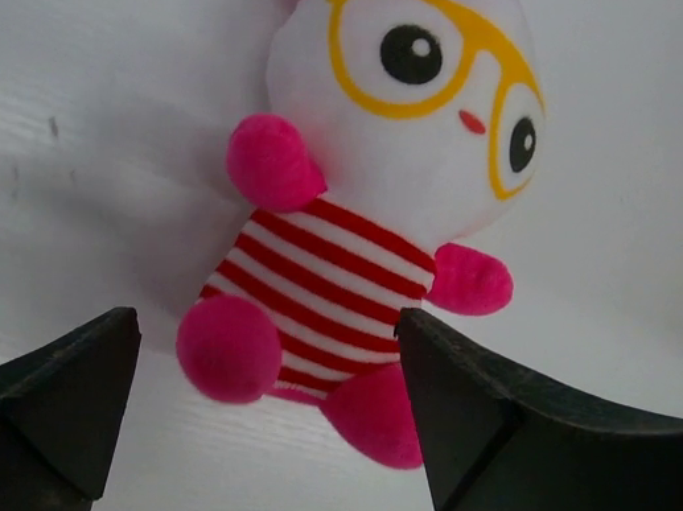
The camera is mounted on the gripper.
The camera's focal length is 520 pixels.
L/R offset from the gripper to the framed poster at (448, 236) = Not in the image.
bespectacled striped toy position in the image = (370, 188)
